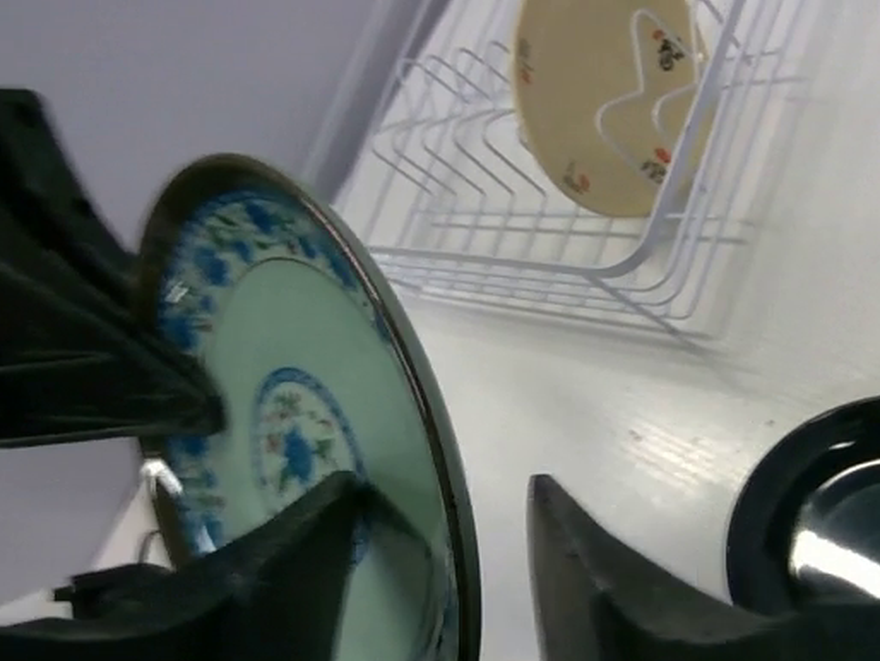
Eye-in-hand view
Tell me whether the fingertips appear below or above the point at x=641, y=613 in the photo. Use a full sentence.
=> The fingertips appear above the point at x=641, y=613 in the photo.
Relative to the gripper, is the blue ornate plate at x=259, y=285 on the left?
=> yes
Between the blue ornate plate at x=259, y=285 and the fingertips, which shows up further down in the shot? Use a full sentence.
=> The fingertips are further down in the shot.
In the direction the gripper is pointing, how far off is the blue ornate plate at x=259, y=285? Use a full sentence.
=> Along the tool axis, the blue ornate plate at x=259, y=285 sits beyond the tool tip by 47 mm.
